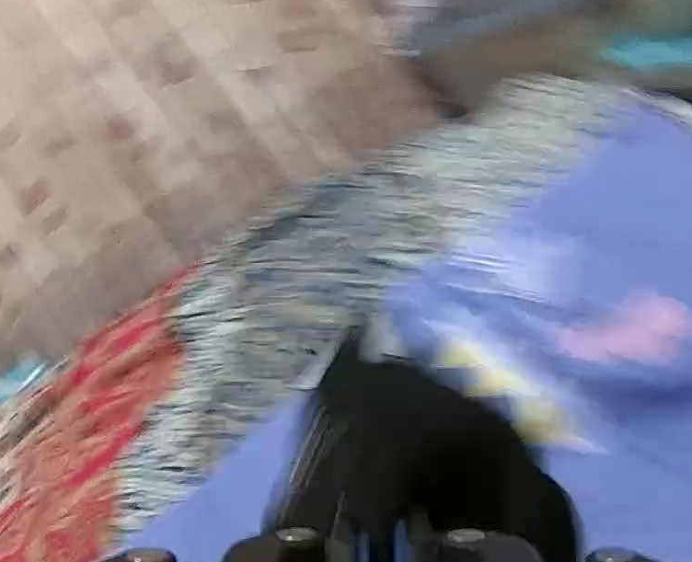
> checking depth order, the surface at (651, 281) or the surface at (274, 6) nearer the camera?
the surface at (651, 281)
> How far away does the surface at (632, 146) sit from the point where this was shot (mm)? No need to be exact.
514 mm
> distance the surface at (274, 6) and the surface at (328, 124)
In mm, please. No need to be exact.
219 mm
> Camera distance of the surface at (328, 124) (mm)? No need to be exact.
1125 mm
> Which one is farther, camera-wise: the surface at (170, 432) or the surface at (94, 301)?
the surface at (94, 301)
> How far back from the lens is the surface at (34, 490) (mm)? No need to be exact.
604 mm
